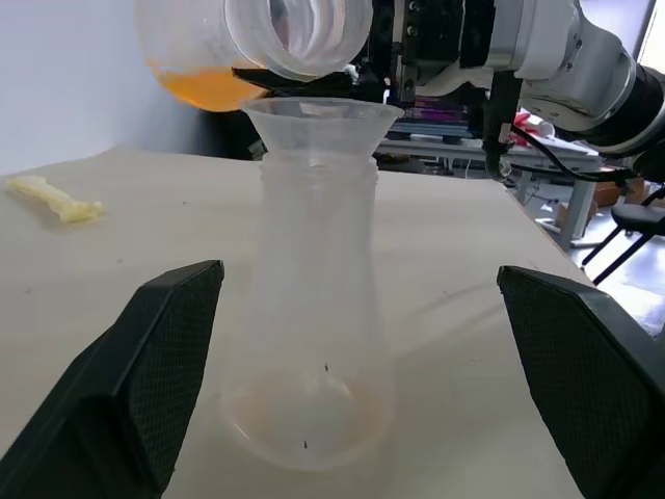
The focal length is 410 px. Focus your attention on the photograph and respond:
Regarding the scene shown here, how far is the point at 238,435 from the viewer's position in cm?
20.0

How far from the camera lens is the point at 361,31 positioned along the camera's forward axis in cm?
16.8

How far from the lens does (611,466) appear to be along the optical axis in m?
0.062

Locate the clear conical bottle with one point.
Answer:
[313,312]

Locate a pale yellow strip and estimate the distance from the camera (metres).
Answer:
[53,197], 0.492 metres

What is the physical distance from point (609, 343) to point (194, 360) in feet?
0.239

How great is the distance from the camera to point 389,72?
0.620 ft

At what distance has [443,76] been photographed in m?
0.198

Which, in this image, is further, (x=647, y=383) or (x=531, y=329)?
(x=531, y=329)

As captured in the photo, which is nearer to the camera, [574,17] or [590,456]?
[590,456]

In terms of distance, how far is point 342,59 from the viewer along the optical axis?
17.0cm

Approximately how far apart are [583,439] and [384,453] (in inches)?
5.73

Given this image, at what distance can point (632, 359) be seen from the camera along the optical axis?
6.0 cm

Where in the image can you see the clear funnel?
[317,121]

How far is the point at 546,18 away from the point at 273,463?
25.6 centimetres

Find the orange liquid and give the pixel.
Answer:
[204,87]

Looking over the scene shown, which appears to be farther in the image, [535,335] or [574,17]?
[574,17]

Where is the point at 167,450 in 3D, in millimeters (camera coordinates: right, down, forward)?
(-27, 34, 68)

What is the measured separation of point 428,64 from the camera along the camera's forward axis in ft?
0.621

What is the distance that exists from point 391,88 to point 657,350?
0.160 meters

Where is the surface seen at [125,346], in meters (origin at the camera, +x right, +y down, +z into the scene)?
(-0.031, 0.015, 0.061)
